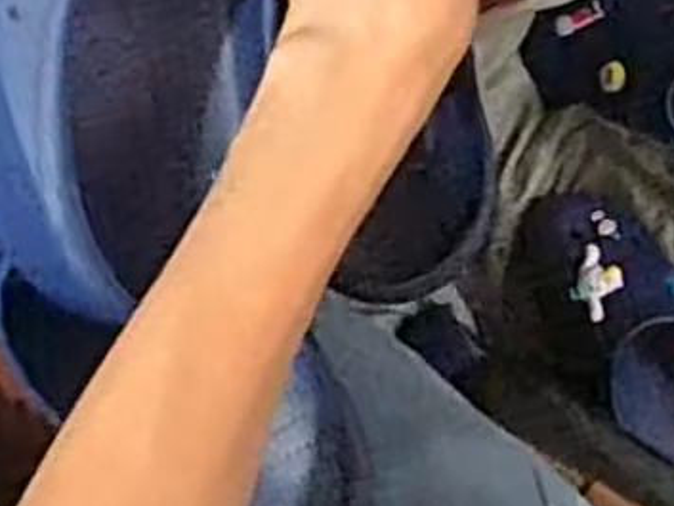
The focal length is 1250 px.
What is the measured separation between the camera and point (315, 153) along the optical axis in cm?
35.5

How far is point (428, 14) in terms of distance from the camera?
14.56 inches

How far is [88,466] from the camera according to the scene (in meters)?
0.314

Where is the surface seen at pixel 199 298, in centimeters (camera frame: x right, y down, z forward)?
(-3.6, 1.2, 33.7)

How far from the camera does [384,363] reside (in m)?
0.627

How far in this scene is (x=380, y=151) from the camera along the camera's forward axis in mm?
361

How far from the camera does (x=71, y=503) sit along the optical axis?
31.0 cm

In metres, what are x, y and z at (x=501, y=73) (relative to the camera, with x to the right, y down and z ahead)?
(0.139, -0.152, 1.035)

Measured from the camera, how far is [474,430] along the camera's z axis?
628mm

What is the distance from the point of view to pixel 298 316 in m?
0.344

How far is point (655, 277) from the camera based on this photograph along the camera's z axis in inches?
38.08
